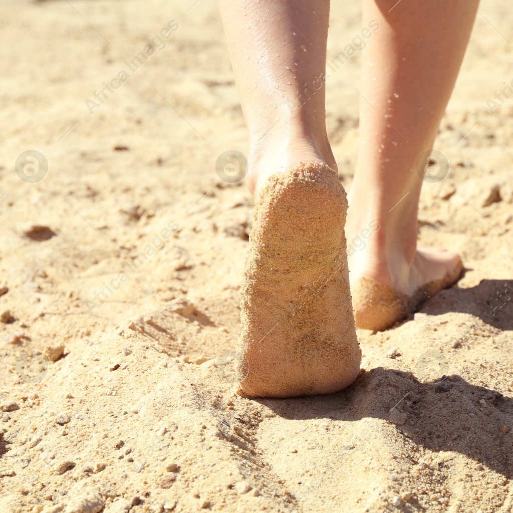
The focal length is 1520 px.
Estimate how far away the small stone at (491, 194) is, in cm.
146.0
